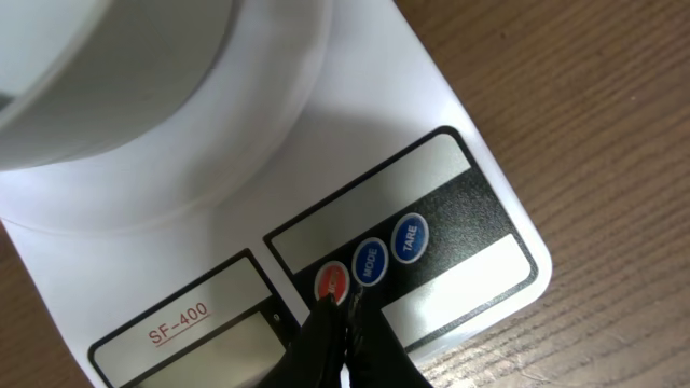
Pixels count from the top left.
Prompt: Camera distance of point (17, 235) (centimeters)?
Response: 11.9 cm

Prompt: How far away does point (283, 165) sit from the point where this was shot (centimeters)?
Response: 10.9 cm

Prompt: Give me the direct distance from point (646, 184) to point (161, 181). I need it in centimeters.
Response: 15.6 cm

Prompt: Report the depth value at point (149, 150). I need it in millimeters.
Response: 98 mm

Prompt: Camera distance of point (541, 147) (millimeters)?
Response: 121 mm

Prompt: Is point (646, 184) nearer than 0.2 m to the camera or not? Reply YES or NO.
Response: YES

